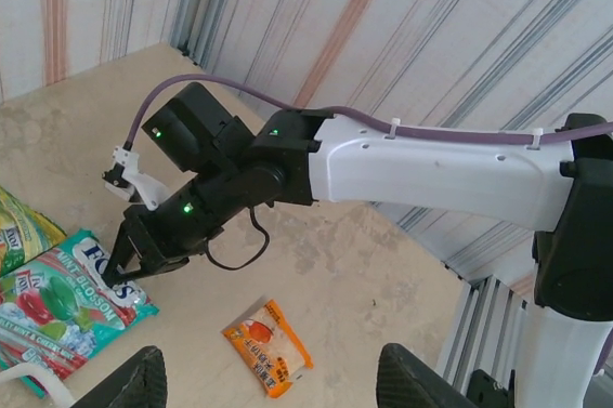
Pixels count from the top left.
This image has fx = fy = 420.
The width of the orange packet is 10.0 cm.
